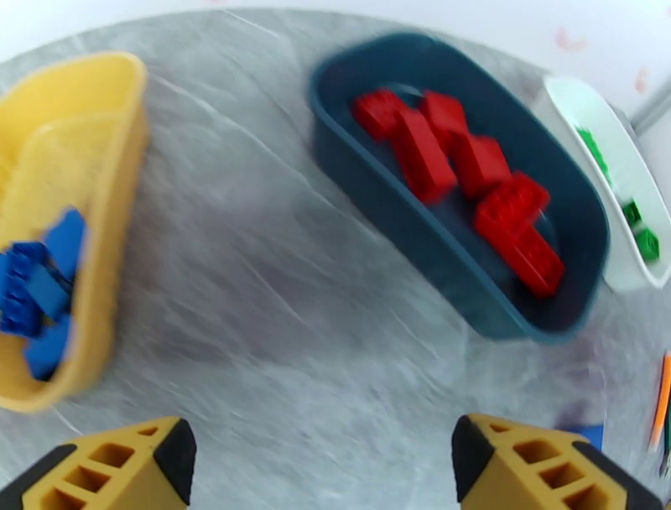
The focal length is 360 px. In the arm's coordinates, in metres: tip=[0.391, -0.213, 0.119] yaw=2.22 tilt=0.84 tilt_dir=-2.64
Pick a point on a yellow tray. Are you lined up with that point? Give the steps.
Yellow tray: pixel (91, 127)
Spot straight below the gripper: (295, 410)
Error right in the image ≈ -0.184 m
Error up in the image ≈ 0.200 m
Image right, in the arm's axes = (cos(yaw), sin(yaw)) = (cos(2.22), sin(2.22)) = (-0.605, 0.797)
Image up, in the arm's axes = (-sin(yaw), cos(yaw)) = (-0.797, -0.605)
Move = error right × image right + error up × image up = -0.184 × (-0.605, 0.797) + 0.200 × (-0.797, -0.605) = (-0.048, -0.268) m
New position = tip + move = (0.391, -0.213) + (-0.048, -0.268) = (0.343, -0.481) m
Length of the move = √((-0.048)² + (-0.268)²) = 0.272 m
Lined up (within 0.02 m)? 0.272 ≥ 0.02, so no
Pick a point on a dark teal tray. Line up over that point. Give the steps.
Dark teal tray: pixel (395, 217)
Spot straight below the gripper: (295, 410)
Error right in the image ≈ 0.053 m
Error up in the image ≈ 0.111 m
Image right, in the arm's axes = (cos(yaw), sin(yaw)) = (cos(2.22), sin(2.22)) = (-0.605, 0.797)
Image up, in the arm's axes = (-sin(yaw), cos(yaw)) = (-0.797, -0.605)
Move = error right × image right + error up × image up = 0.053 × (-0.605, 0.797) + 0.111 × (-0.797, -0.605) = (-0.121, -0.025) m
New position = tip + move = (0.391, -0.213) + (-0.121, -0.025) = (0.270, -0.238) m
Length of the move = √((-0.121)² + (-0.025)²) = 0.124 m
Already lined up (within 0.02 m)? 0.124 ≥ 0.02, so no
